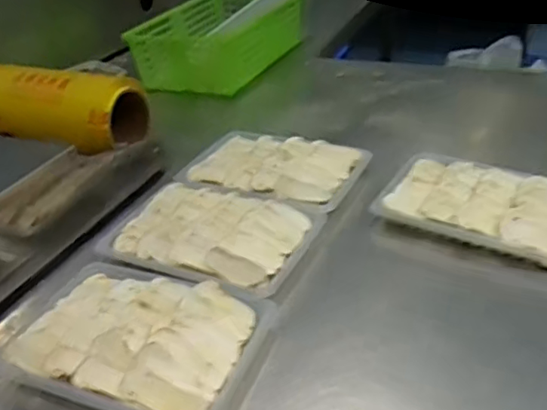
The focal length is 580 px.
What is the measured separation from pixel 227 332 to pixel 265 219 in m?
0.163

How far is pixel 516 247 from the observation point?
1.884 feet

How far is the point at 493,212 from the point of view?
59.6 centimetres

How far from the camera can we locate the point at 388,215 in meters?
0.628

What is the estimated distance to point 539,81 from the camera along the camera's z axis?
0.949 m

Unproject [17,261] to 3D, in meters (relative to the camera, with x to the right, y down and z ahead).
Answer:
(-0.276, 0.061, 0.622)

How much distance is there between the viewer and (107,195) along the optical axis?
697 millimetres

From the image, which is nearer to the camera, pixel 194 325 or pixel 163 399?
pixel 163 399

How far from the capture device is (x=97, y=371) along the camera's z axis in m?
0.454

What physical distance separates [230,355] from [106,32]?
95.4 centimetres

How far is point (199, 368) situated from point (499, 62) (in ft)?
5.910

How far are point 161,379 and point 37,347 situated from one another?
0.386ft

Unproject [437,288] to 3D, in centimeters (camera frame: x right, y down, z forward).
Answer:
(16.7, 8.5, 59.7)

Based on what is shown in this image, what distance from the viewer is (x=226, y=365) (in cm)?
46.4

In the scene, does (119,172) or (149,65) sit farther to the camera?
(149,65)

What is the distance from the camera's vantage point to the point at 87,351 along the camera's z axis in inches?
18.41

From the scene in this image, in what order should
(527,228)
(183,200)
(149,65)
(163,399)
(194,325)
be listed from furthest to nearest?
(149,65) → (183,200) → (527,228) → (194,325) → (163,399)

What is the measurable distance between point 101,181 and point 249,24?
1.466ft

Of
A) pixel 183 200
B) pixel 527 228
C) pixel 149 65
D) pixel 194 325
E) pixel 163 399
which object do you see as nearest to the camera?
pixel 163 399

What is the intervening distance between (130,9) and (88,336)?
37.71 inches

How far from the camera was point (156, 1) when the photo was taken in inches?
52.18

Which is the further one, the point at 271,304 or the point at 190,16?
the point at 190,16

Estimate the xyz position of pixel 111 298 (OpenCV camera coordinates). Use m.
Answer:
(-0.147, 0.085, 0.525)
